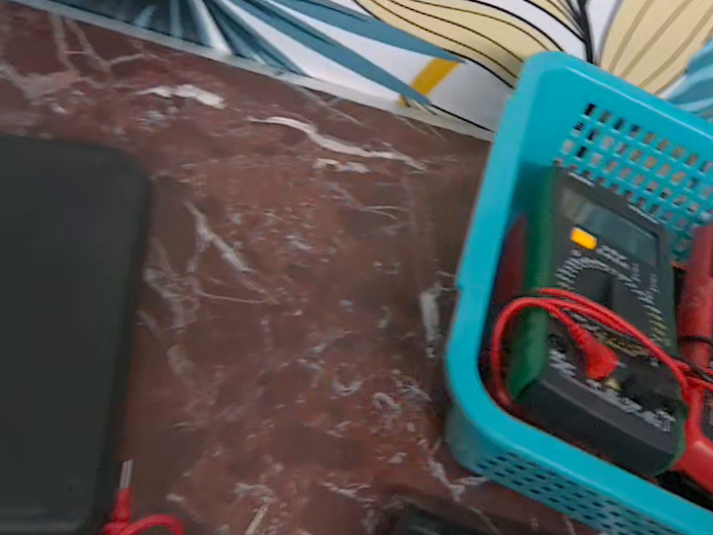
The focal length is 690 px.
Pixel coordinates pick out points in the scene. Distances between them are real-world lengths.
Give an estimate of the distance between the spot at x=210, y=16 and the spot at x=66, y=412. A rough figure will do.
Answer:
Best guess: 0.33 metres.
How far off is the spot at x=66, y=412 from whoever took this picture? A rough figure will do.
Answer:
Close to 0.28 metres.
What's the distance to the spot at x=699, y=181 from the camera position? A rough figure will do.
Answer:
Roughly 0.46 metres.
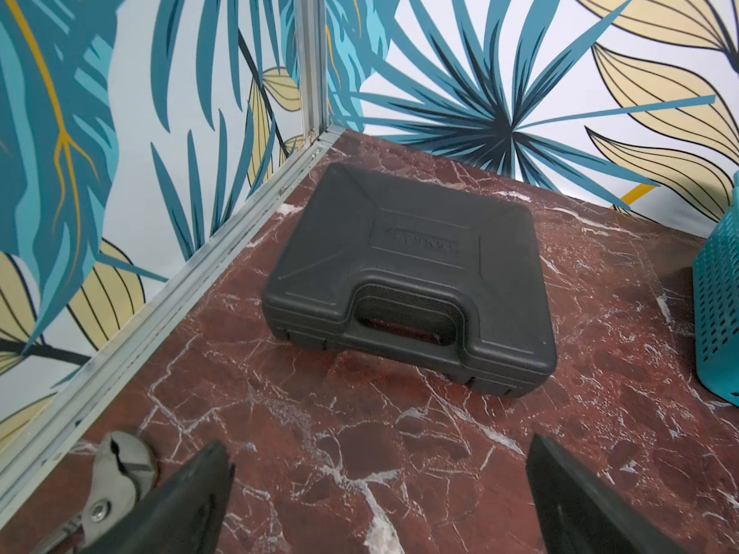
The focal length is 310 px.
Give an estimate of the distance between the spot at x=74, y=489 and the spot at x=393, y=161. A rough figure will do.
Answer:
Best guess: 0.45 metres.
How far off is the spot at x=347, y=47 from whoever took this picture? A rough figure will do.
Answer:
Close to 0.47 metres.
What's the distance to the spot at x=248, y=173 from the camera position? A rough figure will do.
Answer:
Roughly 0.45 metres.
